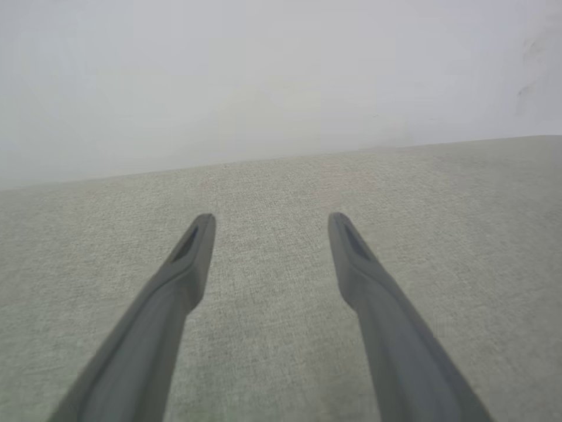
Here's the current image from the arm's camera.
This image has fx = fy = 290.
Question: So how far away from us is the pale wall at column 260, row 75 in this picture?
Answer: 44.9 cm

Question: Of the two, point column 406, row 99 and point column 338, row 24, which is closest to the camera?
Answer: point column 338, row 24

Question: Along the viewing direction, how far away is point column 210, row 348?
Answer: 14.0 cm

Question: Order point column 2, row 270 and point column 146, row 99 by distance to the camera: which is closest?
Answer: point column 2, row 270

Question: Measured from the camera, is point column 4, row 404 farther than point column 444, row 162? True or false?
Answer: false

